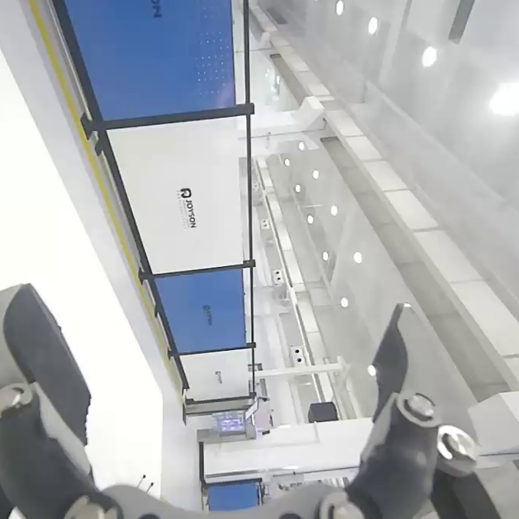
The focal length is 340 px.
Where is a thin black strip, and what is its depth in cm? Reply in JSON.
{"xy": [247, 108], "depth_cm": 165.3}
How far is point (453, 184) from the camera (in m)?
3.55
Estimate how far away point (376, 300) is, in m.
4.40
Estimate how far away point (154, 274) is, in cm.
229.7
